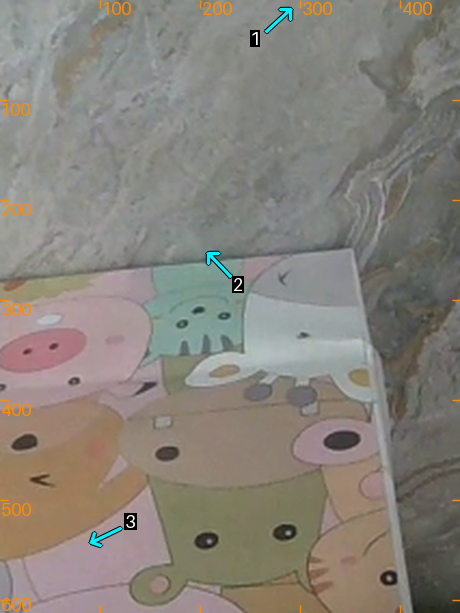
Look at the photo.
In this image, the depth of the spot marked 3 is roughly 19.3 centimetres.
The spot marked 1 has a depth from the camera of 25.3 centimetres.
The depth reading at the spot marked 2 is 29.2 centimetres.
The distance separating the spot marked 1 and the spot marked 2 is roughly 7.9 centimetres.
